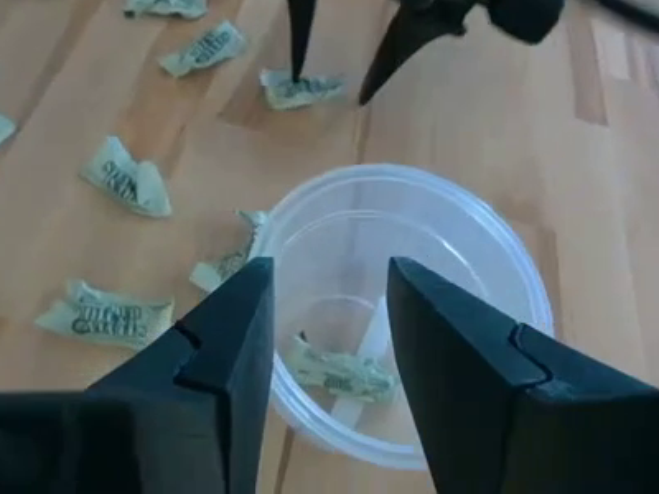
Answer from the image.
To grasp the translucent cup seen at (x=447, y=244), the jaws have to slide right.
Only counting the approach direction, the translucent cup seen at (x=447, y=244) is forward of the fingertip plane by 104 millimetres.
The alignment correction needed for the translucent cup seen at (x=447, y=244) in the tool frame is 53 millimetres right and 40 millimetres down.
